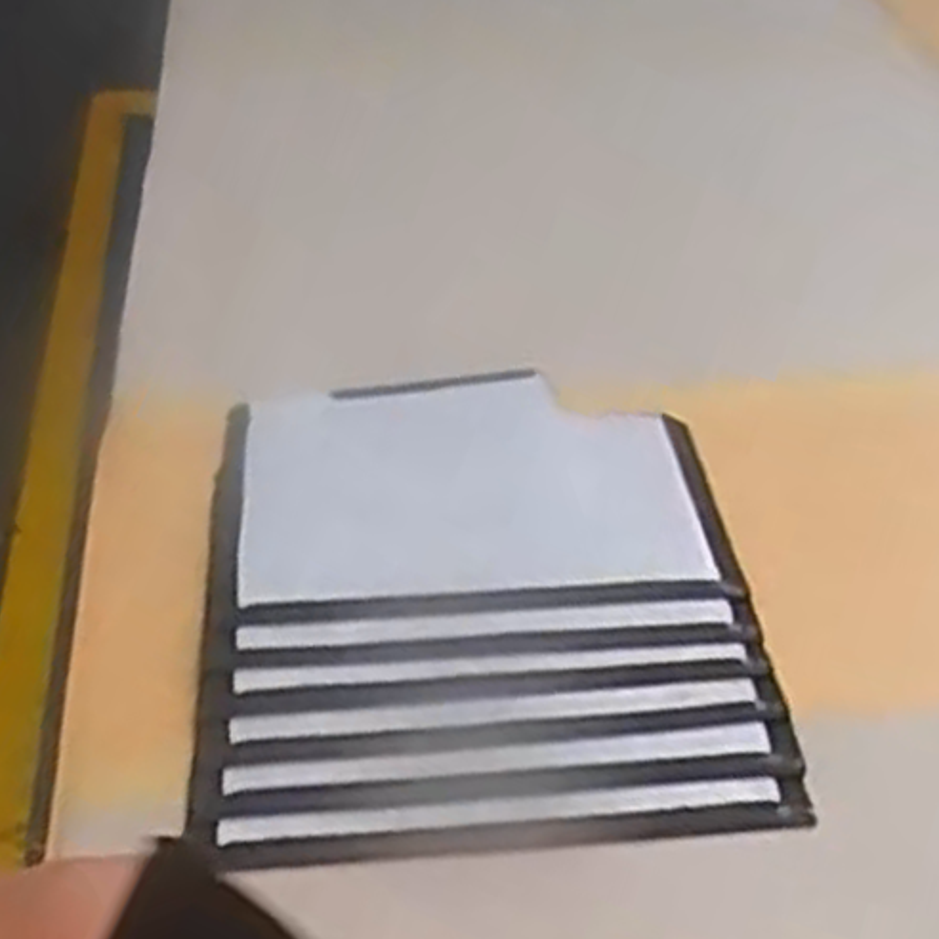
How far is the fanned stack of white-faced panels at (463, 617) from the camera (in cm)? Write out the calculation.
Endpoints: (189, 761), (804, 761)
Physical span ≈ 20.3 cm
Span in pixels = 804 − 189 = 615 px
Focal length ≈ 1410 px
Depth = focal length × physical span / span in pixels = 1410 × 20.3 / 615 = 46.5 cm
